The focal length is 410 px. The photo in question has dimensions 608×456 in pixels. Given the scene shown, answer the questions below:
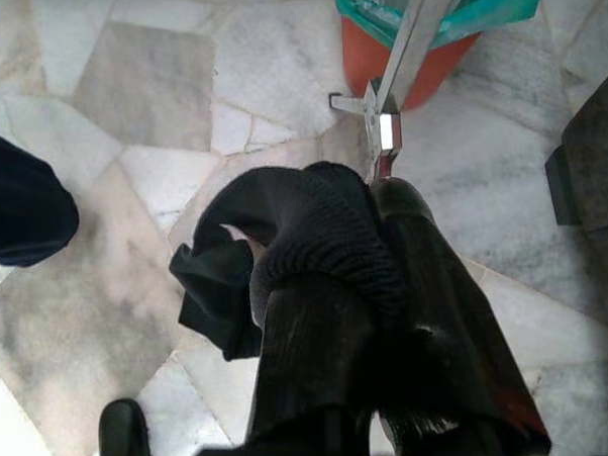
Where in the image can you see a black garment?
[289,245]

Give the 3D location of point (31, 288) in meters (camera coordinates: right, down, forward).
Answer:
(-0.454, 0.101, 0.691)

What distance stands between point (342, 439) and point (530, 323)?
0.726m

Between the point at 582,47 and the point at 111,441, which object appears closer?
the point at 111,441

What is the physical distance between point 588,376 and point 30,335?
91.4 centimetres

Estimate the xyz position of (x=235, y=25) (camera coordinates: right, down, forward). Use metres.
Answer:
(-0.135, -0.401, 0.808)

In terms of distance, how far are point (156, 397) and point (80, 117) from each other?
520mm

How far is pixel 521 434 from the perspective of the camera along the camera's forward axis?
8.6 cm

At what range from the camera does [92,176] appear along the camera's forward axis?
2.424 feet

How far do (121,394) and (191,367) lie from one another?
11.5 centimetres

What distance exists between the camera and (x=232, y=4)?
2.687 feet

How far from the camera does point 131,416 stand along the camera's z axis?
62.9cm

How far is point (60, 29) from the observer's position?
2.672ft

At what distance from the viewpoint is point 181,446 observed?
0.641 m

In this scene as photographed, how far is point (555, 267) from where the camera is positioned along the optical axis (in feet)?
2.332

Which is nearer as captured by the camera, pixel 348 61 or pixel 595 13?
pixel 348 61

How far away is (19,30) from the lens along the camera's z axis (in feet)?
2.672

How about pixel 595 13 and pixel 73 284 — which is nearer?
pixel 73 284
